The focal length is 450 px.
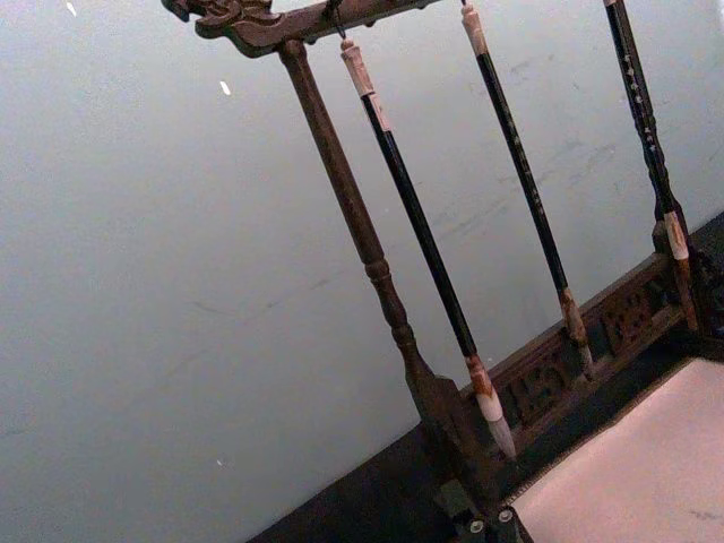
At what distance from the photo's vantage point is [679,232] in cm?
28.5

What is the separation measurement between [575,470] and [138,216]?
13.12 inches

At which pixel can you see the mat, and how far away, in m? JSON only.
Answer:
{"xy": [634, 476], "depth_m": 0.232}

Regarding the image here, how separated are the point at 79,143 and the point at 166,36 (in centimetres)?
9.6

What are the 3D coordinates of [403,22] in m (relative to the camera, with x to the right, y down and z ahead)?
(0.033, -0.202, 0.369)

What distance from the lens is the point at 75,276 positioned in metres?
0.321

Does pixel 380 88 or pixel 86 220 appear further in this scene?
pixel 380 88

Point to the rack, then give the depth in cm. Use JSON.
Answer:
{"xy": [341, 182], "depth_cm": 21.2}

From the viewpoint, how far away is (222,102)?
0.333m

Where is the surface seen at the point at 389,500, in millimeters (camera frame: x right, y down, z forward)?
(17, 157, 295)

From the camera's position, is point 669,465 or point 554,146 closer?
point 669,465

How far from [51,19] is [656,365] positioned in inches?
17.99

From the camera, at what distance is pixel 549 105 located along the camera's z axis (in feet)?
1.425

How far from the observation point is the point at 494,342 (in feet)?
1.523

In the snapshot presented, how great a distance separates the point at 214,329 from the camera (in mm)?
363

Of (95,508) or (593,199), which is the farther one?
(593,199)

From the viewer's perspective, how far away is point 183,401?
36.5 centimetres

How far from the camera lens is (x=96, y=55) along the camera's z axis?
30.0 cm

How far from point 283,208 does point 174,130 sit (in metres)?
0.098
